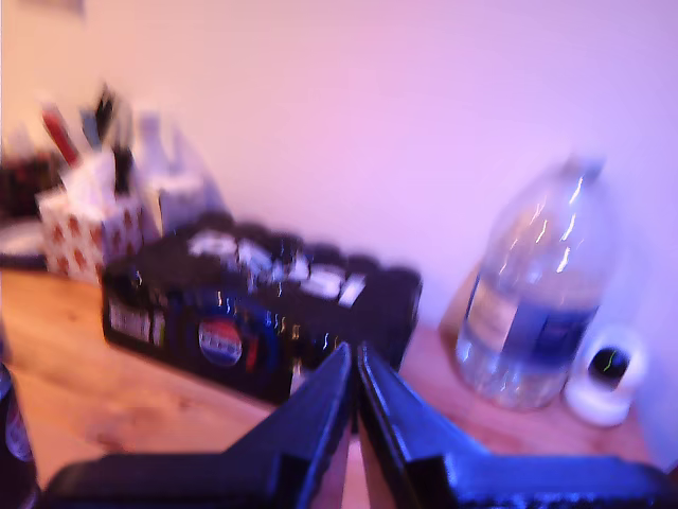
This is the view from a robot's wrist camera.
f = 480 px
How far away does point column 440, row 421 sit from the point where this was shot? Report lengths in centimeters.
About 8.9 centimeters.
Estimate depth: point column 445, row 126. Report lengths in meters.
Maybe 0.663 meters.
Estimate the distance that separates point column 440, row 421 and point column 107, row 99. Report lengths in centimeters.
91.3 centimeters
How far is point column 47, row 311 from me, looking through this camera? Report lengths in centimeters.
Roughly 70.1 centimeters.
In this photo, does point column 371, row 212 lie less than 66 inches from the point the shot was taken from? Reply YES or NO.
YES.
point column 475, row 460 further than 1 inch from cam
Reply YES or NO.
YES.
